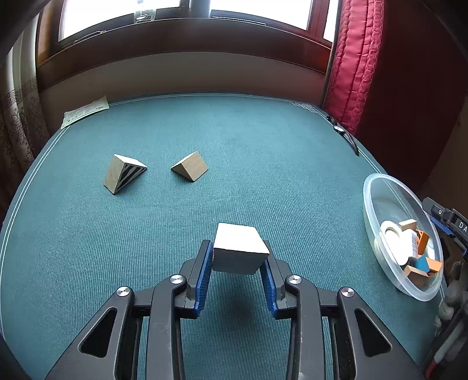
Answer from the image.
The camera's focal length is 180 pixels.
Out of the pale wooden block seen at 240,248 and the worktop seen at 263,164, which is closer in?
pale wooden block
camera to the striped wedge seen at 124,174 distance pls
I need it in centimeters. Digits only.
18.2
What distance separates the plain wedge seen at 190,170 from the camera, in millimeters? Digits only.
207
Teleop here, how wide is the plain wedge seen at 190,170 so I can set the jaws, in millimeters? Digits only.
34
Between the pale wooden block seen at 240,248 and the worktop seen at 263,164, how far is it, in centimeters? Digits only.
17.6
